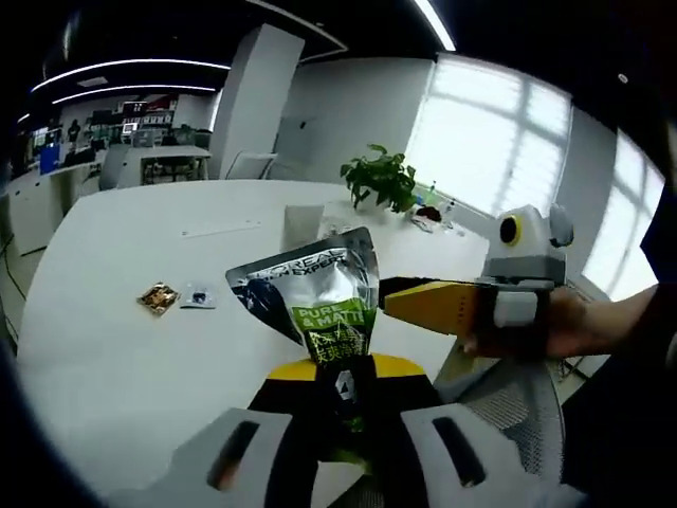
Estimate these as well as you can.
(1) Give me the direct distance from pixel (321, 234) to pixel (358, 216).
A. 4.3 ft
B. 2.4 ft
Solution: B. 2.4 ft
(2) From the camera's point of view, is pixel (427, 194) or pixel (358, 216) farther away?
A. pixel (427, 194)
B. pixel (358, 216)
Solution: A. pixel (427, 194)
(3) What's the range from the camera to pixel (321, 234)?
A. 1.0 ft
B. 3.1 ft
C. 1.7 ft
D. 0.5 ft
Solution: A. 1.0 ft
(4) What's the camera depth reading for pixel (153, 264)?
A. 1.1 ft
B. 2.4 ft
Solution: A. 1.1 ft
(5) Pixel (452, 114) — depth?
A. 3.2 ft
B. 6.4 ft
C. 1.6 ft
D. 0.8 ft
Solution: B. 6.4 ft
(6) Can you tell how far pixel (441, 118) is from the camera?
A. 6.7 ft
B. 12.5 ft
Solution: A. 6.7 ft
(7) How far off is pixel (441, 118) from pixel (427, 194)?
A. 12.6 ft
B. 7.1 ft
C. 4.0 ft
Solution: C. 4.0 ft
